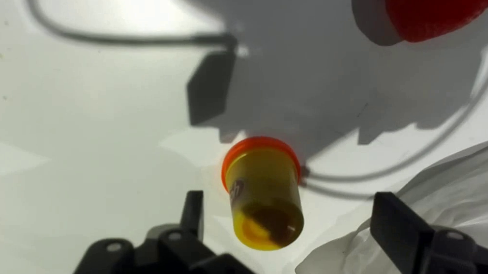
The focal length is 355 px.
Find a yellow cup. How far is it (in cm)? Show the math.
Pixel: (265, 189)
Edges: (229, 196), (298, 191)
Size in the image = √((298 - 229)² + (196 - 191)²) = 69 px
Real size ≈ 3.7 cm
Depth = focal length · real size / size in the image = 355 · 3.7 / 69 = 19.0 cm
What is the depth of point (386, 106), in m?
0.213
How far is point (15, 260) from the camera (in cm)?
28.1
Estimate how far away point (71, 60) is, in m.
0.199
